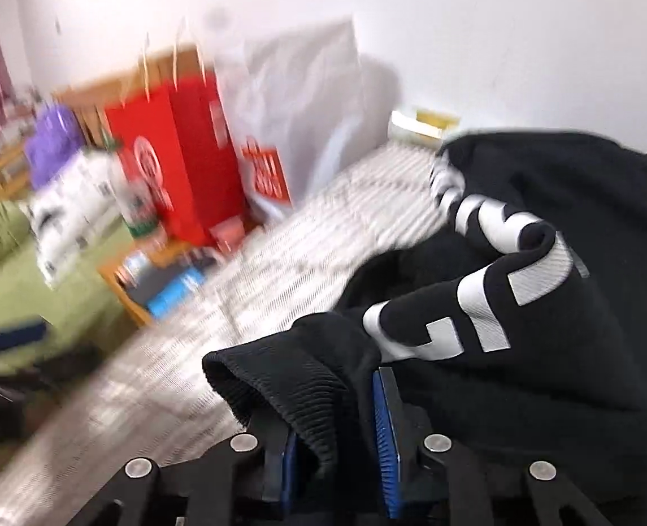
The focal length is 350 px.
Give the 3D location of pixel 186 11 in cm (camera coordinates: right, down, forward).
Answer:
(-29.4, -53.6, 56.0)

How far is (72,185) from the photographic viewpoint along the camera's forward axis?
0.92 meters

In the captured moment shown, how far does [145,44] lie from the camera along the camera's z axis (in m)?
0.69

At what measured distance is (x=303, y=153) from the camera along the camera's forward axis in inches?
18.47

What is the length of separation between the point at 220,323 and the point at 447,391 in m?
0.15

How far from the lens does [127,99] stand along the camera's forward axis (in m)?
0.47

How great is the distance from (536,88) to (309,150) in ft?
1.02

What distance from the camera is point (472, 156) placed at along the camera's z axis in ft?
1.08

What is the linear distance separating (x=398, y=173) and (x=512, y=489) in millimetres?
353

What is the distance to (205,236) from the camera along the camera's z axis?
22.05 inches

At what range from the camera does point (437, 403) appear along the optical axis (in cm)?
14.0

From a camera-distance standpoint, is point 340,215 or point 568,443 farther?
point 340,215

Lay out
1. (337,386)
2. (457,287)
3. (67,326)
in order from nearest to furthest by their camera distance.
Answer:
(337,386) → (457,287) → (67,326)

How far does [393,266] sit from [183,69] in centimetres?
61.3

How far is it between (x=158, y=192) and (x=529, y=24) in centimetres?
61.5

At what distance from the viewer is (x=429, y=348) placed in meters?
0.14

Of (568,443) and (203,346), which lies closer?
(568,443)

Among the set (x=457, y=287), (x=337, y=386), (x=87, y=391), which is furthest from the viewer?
(x=87, y=391)

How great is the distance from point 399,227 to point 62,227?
0.94 meters

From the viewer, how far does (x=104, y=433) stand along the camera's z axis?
16.7cm

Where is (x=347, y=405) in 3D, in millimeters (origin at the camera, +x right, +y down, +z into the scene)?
(7, 43, 101)

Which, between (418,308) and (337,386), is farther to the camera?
(418,308)

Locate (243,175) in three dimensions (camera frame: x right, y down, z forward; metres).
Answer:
(-0.133, -0.147, 0.565)
